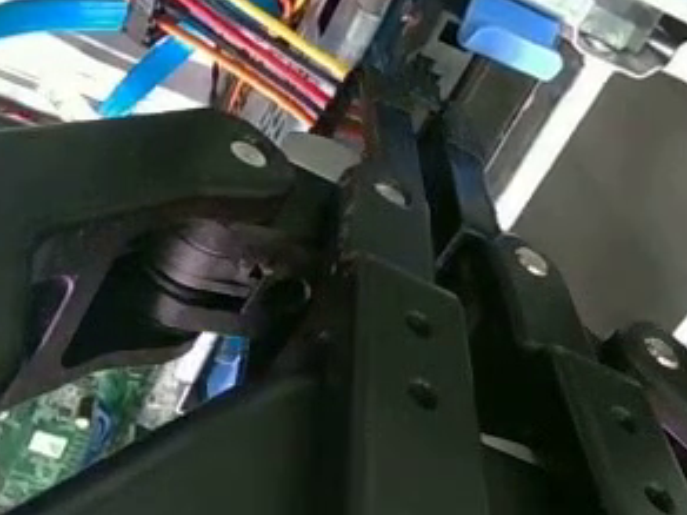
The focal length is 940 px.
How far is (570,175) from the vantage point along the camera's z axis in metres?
0.274

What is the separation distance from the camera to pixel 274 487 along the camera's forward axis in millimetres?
77

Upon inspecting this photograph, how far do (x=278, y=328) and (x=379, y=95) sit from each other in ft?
0.157

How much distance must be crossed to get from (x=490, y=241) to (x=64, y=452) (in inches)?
11.98

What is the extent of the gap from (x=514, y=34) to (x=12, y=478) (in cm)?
32.2

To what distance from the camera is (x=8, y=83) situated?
31.3cm

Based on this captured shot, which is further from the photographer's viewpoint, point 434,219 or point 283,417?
point 434,219

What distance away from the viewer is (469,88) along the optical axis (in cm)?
16.1

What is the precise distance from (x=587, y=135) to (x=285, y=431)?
0.211 meters

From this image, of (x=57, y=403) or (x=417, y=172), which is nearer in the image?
(x=417, y=172)

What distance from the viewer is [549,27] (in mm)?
150

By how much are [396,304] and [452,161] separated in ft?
0.174

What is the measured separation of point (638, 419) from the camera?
9.5cm

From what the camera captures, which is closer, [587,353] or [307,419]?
[307,419]

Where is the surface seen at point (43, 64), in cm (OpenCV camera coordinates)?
(-10.1, -6.5, 31.1)

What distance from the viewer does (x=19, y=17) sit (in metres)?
0.172

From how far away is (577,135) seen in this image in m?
0.277

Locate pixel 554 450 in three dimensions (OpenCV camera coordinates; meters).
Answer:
(0.021, 0.019, 0.094)

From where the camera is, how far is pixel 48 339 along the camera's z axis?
94mm

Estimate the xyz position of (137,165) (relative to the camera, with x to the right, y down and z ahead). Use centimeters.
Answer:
(-2.2, -1.0, 9.8)

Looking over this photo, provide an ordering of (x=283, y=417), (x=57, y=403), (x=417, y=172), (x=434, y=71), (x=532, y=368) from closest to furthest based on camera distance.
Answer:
(x=283, y=417)
(x=532, y=368)
(x=417, y=172)
(x=434, y=71)
(x=57, y=403)

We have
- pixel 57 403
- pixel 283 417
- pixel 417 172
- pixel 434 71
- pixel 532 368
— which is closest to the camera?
pixel 283 417
